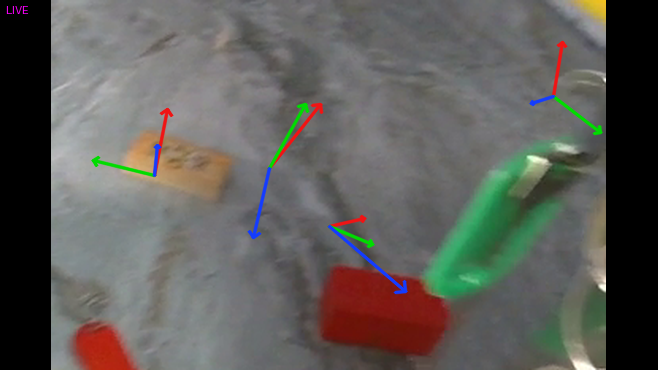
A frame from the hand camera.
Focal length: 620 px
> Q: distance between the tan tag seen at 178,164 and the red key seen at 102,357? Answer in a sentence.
That's roughly 0.137 metres.
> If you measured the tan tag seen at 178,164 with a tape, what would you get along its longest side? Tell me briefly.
Roughly 0.062 metres at its longest.
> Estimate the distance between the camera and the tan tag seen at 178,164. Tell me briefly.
Looks like 0.378 metres.
